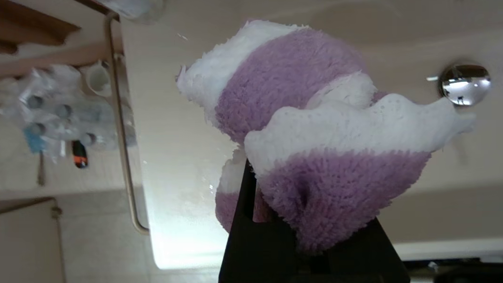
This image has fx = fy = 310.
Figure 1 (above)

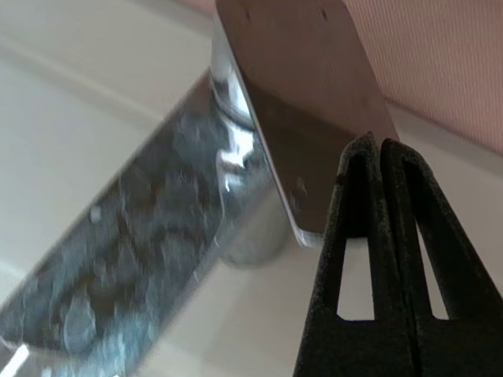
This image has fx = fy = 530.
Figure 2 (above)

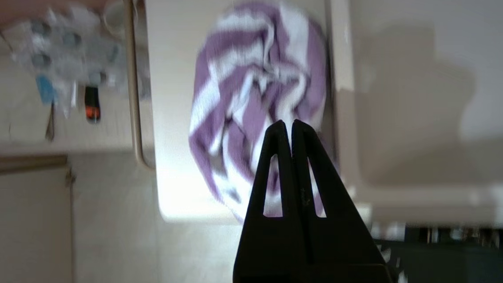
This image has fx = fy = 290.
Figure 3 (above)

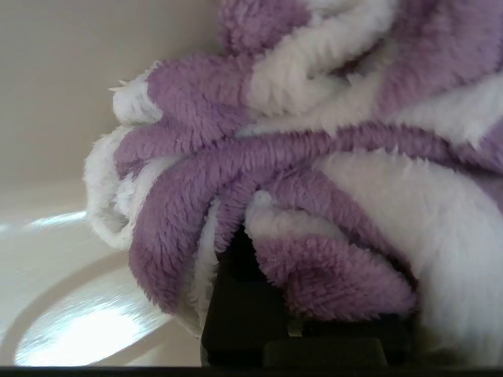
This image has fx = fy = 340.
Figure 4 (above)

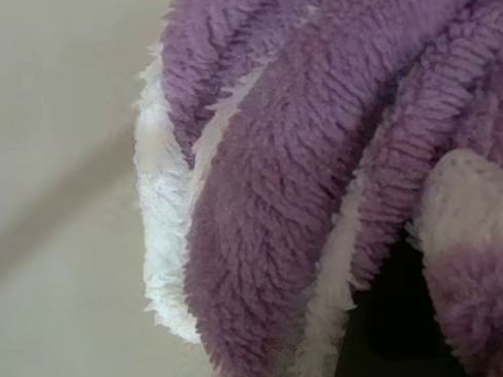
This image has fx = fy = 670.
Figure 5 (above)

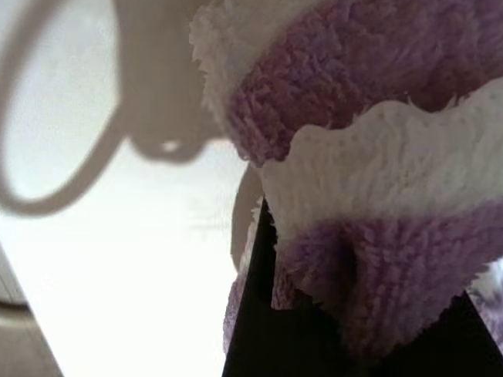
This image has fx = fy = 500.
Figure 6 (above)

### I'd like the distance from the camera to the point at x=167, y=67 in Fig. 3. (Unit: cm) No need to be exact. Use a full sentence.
From the lens, the point at x=167, y=67 in Fig. 3 is about 37 cm away.

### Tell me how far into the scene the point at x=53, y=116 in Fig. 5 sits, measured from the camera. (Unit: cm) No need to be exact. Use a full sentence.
The z-distance from the camera to the point at x=53, y=116 in Fig. 5 is 15 cm.

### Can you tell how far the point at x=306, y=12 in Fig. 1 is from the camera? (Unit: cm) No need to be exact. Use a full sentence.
From the look of it, the point at x=306, y=12 in Fig. 1 is 47 cm from the camera.

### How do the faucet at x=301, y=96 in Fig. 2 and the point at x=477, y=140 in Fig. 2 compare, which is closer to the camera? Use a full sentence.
Of the faucet at x=301, y=96 in Fig. 2 and the point at x=477, y=140 in Fig. 2, the camera is closer to the faucet at x=301, y=96 in Fig. 2.

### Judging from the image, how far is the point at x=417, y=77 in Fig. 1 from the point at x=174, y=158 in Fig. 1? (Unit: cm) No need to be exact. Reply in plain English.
Straight-line distance, the point at x=417, y=77 in Fig. 1 to the point at x=174, y=158 in Fig. 1: 42 cm.

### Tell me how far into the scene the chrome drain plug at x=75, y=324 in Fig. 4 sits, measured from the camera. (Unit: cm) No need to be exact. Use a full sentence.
The chrome drain plug at x=75, y=324 in Fig. 4 has a depth from the camera of 17 cm.

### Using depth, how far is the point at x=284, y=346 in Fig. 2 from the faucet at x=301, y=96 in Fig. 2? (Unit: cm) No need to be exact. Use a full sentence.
The point at x=284, y=346 in Fig. 2 and the faucet at x=301, y=96 in Fig. 2 sit about 16 cm from each other.

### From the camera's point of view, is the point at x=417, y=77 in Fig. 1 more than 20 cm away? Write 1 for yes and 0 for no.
1

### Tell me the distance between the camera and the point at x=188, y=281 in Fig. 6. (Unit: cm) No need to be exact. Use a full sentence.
The image puts the point at x=188, y=281 in Fig. 6 at a depth of 20 cm.

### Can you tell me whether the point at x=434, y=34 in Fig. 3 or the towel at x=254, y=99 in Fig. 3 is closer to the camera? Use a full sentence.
From the camera's viewpoint, the closer of the point at x=434, y=34 in Fig. 3 and the towel at x=254, y=99 in Fig. 3 is the towel at x=254, y=99 in Fig. 3.

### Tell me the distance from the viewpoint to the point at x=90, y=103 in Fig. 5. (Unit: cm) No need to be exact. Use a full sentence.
The camera sees the point at x=90, y=103 in Fig. 5 at a depth of 15 cm.

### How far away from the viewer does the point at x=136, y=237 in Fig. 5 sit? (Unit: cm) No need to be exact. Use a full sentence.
The depth of the point at x=136, y=237 in Fig. 5 is 15 cm.

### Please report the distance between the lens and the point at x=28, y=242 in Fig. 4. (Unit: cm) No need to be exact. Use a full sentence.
Along the camera's viewing axis, the point at x=28, y=242 in Fig. 4 is 17 cm out.

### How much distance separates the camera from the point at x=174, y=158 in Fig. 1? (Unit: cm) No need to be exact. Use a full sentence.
The image puts the point at x=174, y=158 in Fig. 1 at a depth of 55 cm.

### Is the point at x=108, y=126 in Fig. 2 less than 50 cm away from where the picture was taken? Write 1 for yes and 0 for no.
1

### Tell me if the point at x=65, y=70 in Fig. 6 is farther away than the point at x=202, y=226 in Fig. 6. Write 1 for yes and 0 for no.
0

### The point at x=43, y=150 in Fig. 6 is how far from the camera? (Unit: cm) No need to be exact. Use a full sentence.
The camera is separated from the point at x=43, y=150 in Fig. 6 by 17 cm.

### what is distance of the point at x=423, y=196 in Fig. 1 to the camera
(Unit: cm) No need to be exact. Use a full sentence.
The depth of the point at x=423, y=196 in Fig. 1 is 47 cm.

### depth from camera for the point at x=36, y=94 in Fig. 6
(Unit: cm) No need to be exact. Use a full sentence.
The point at x=36, y=94 in Fig. 6 sits 16 cm from the camera.

